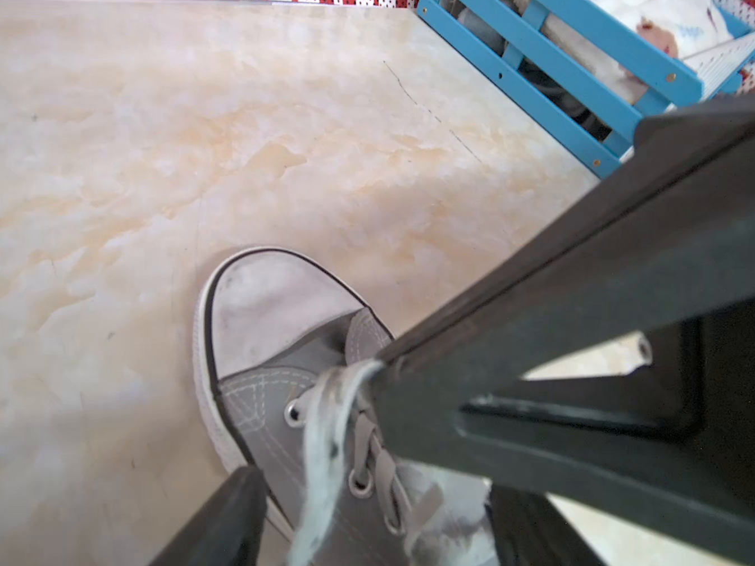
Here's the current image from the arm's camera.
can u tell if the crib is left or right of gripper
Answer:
To line up with the crib, the gripper must shift right.
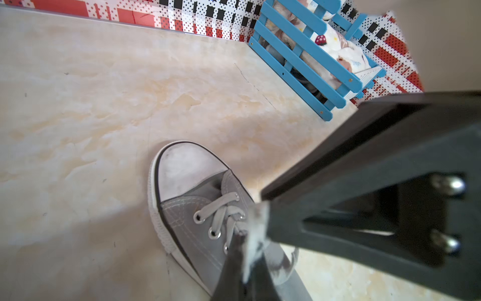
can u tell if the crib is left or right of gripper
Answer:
To line up with the crib, the gripper must shift right.
